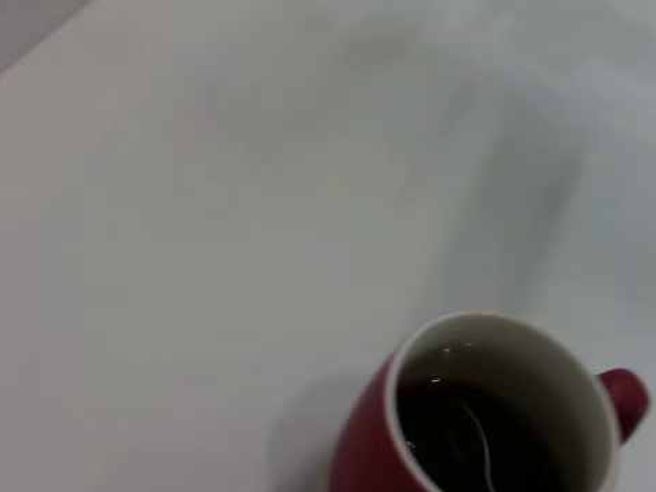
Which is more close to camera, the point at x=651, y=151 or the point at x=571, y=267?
the point at x=571, y=267
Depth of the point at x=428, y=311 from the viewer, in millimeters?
404 mm
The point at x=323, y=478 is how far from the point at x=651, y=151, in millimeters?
298 mm
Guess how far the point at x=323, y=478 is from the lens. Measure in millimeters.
343 mm
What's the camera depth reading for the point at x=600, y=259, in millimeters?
444 mm
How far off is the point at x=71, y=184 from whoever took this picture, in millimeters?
419 mm
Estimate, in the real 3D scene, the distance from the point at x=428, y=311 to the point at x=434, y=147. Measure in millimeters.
116 mm
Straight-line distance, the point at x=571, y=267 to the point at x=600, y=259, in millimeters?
19 mm
